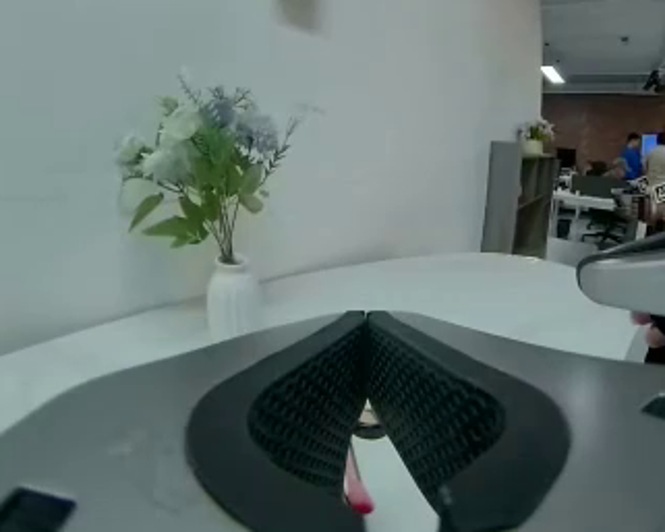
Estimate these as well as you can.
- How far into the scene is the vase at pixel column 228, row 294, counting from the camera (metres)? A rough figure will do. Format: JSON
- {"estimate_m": 0.34}
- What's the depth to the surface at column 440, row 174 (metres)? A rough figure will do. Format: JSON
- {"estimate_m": 0.88}
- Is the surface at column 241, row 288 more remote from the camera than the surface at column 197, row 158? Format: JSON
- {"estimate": true}
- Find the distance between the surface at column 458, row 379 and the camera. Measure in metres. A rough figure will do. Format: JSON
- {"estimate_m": 0.07}
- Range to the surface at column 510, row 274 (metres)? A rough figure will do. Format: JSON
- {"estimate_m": 0.61}
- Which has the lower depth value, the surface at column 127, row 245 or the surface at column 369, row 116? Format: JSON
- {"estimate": "surface at column 127, row 245"}
